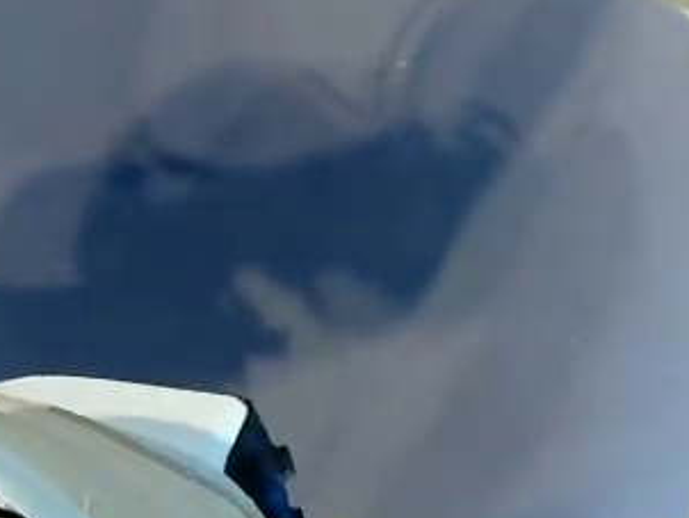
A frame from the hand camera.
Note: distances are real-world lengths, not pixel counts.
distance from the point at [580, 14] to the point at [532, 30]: 74 mm.
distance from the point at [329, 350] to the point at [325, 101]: 156 mm.
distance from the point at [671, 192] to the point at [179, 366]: 455 mm.
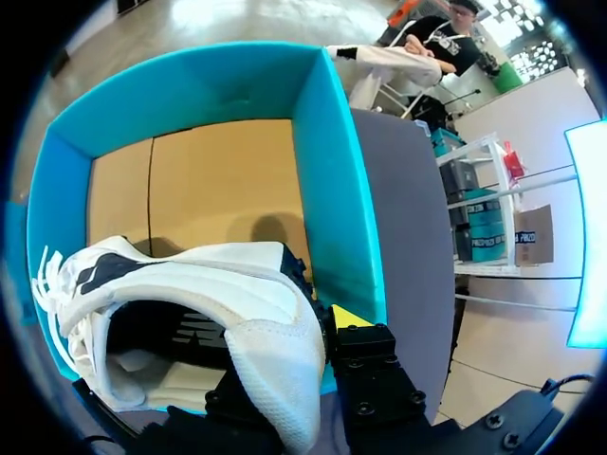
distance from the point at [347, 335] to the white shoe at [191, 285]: 70 mm.
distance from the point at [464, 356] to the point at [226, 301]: 2070 mm.
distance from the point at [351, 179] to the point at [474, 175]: 1587 mm.
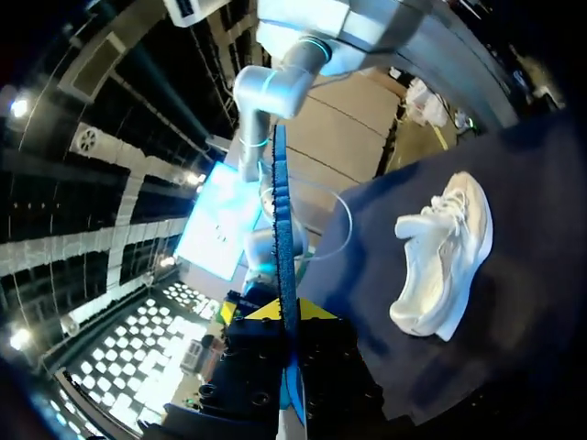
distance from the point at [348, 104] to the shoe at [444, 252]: 2654 mm.
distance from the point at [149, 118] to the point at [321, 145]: 4027 mm.
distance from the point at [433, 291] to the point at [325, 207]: 2066 mm.
